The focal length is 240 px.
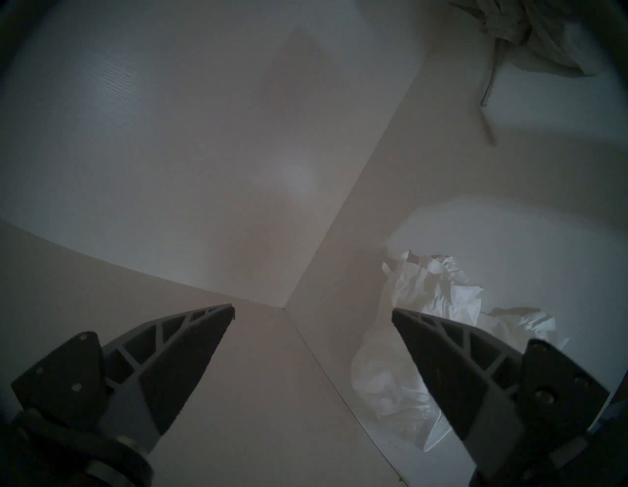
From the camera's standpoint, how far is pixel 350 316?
40.1cm

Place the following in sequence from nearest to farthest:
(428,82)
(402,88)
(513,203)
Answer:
(513,203)
(428,82)
(402,88)

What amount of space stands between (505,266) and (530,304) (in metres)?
0.05

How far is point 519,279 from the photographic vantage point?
0.24 meters

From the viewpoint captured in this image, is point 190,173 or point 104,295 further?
point 190,173

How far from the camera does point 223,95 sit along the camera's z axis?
33.7 cm

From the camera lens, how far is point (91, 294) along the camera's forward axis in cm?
25.9

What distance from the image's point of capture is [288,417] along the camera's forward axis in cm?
27.1

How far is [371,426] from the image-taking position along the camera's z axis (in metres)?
0.30

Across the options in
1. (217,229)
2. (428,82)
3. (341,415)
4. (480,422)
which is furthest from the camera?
(428,82)

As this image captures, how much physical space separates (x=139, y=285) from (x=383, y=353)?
36.1 cm

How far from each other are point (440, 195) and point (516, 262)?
0.484 ft

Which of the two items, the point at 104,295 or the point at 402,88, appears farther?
the point at 402,88

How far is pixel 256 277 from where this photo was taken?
48.1 cm

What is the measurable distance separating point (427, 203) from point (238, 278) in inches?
14.29

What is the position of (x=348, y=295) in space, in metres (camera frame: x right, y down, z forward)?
(0.064, 0.095, 0.419)

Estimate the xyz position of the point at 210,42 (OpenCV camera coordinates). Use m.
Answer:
(-0.149, -0.291, 0.297)

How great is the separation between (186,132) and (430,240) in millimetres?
394

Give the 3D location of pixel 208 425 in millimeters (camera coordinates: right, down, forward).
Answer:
(-103, 181, 207)

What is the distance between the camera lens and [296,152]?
1.398 feet

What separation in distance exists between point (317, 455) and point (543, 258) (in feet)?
1.10

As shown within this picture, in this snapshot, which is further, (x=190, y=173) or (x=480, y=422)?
(x=190, y=173)

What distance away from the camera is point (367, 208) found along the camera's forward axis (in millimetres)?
460
